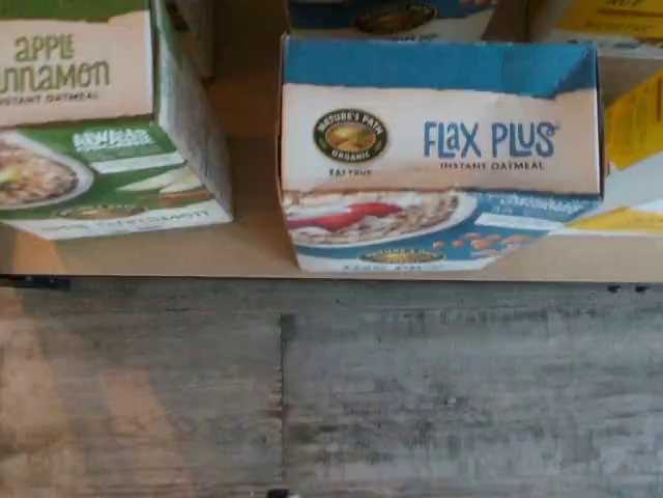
(1) camera distance: point x=28, y=366 less than point x=332, y=171?
Solution: no
(2) What's the depth to point x=542, y=197?
Solution: 242 millimetres
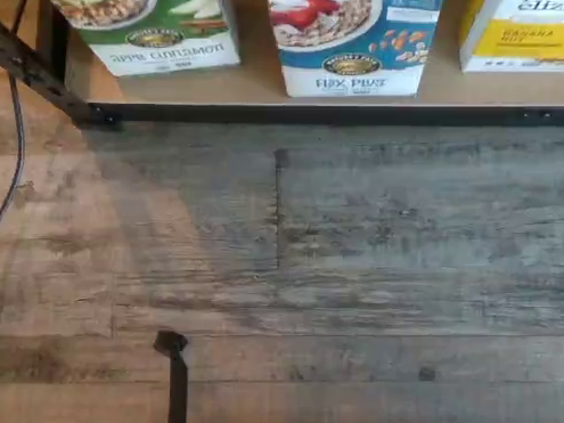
(3) What's the depth to point x=442, y=341?
Solution: 704 millimetres
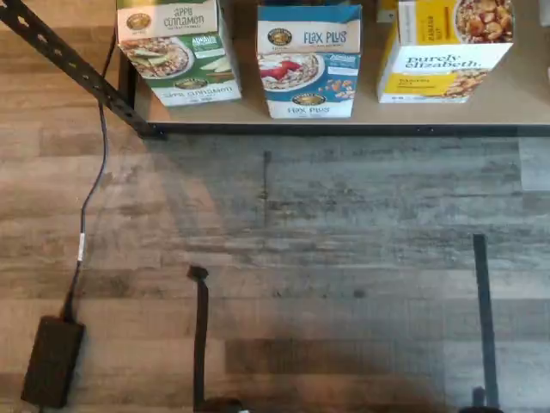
(4) What's the depth to point x=375, y=167?
Solution: 878 millimetres
